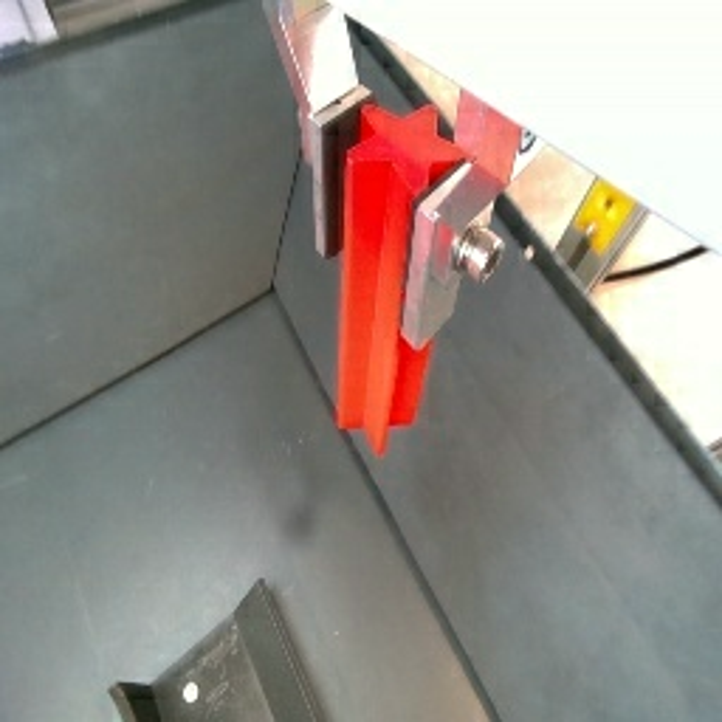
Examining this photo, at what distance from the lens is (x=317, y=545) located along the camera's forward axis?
39.6cm

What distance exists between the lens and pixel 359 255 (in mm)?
140

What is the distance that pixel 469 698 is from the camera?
0.361 meters

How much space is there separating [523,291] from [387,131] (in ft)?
0.836

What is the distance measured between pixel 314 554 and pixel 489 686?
0.539 ft

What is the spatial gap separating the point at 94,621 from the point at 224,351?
0.212 m

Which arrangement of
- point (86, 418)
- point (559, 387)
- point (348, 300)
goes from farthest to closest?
point (86, 418)
point (559, 387)
point (348, 300)

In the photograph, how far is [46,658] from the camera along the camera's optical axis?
34.4 centimetres

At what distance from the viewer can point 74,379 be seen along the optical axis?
1.352ft

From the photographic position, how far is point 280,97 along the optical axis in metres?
0.449

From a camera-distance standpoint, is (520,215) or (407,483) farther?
(407,483)

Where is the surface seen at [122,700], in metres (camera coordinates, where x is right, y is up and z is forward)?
(-0.148, -0.163, 0.281)

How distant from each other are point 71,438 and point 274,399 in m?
0.190

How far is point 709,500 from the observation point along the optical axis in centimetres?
28.5

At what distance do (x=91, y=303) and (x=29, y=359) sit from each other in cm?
6.4

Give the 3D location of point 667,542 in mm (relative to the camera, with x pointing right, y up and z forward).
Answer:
(213, -91, 296)

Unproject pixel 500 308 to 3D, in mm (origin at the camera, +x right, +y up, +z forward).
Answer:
(120, 34, 357)

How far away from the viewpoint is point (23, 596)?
1.176ft

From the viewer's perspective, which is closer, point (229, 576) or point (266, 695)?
point (266, 695)

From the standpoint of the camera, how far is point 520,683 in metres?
0.342

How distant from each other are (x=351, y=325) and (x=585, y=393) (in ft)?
0.791

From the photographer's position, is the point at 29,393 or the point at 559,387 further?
the point at 29,393

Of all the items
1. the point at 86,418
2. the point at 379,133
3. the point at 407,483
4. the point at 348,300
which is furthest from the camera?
the point at 86,418
